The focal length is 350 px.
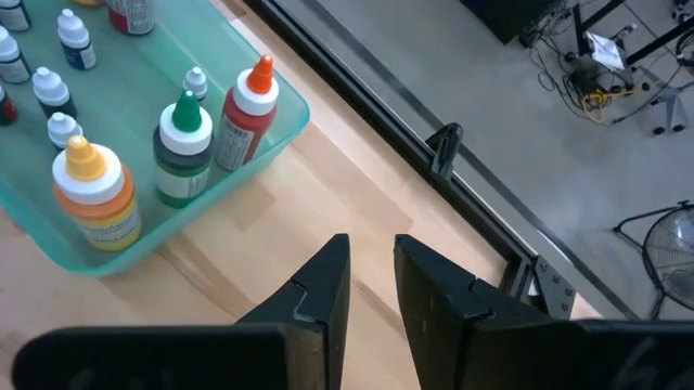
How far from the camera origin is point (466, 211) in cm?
38.6

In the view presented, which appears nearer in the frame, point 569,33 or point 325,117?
point 325,117

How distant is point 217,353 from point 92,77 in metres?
0.324

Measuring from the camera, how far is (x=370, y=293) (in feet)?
1.013

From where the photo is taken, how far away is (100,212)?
170 millimetres

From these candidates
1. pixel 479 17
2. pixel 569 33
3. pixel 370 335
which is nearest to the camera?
pixel 370 335

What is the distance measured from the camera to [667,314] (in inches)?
84.10

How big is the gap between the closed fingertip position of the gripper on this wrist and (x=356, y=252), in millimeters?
212

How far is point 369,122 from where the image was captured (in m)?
0.382

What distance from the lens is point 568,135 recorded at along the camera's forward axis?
2386mm

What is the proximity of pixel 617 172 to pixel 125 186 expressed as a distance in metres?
3.071

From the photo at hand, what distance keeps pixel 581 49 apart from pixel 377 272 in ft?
10.586

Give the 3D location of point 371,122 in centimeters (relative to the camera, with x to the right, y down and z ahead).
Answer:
(2.6, -7.7, 38.0)

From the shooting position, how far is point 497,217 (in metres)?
0.385

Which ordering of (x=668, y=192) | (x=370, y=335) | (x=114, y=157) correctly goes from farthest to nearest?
(x=668, y=192)
(x=370, y=335)
(x=114, y=157)

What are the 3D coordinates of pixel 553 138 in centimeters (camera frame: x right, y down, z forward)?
(134.9, -37.1, 228.7)

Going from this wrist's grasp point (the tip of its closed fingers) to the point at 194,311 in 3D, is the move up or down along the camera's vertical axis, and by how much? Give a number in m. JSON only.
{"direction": "down", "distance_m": 0.063}

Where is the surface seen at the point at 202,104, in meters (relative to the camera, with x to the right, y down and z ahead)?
(-0.125, -0.078, 0.304)

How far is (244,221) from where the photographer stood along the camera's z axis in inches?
11.21

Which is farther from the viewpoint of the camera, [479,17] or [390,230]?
[479,17]

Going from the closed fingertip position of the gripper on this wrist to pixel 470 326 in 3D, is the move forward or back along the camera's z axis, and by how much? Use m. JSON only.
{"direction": "back", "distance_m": 0.048}

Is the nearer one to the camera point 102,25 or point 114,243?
point 114,243

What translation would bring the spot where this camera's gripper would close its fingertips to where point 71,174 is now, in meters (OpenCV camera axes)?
(-0.133, -0.027, 0.045)

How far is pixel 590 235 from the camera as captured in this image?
2072mm

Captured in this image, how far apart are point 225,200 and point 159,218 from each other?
0.049m

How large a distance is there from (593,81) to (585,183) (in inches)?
40.41

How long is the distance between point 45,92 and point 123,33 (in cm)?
11.6
